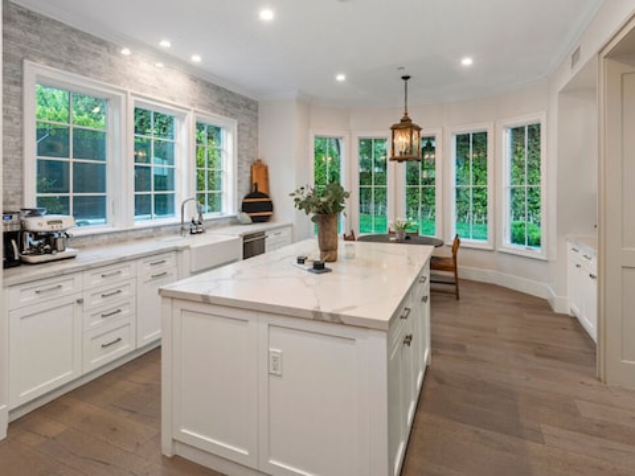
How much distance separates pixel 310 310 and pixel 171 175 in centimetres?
368

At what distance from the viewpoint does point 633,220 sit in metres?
2.63

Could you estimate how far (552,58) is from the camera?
4288 millimetres

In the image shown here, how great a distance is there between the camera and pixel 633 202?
2.63m

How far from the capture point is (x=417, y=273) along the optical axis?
7.56 feet

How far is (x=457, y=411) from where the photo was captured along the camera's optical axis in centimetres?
245

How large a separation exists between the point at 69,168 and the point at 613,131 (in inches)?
174

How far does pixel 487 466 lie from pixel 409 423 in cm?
43

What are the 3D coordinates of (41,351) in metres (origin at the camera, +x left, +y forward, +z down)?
(1.77, 2.57, 0.73)

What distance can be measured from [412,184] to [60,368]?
535 centimetres

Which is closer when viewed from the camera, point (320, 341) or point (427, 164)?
point (320, 341)

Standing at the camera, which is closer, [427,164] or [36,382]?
[36,382]

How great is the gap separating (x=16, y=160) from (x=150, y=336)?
5.65ft

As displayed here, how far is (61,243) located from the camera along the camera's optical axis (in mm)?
2930

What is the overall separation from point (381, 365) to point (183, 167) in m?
4.02

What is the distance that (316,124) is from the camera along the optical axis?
638 cm

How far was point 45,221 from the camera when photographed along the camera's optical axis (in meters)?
2.77

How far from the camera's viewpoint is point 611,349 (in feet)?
8.96

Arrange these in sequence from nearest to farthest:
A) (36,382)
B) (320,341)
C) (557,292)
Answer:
(320,341) < (36,382) < (557,292)

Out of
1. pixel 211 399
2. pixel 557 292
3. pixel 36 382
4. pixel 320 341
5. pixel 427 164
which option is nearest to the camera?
pixel 320 341

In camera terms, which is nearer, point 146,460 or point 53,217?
point 146,460

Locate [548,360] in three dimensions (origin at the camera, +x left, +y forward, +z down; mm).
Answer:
(-1973, 3180, 1044)

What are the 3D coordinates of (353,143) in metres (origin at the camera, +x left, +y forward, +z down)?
(-0.64, 6.59, -1.63)
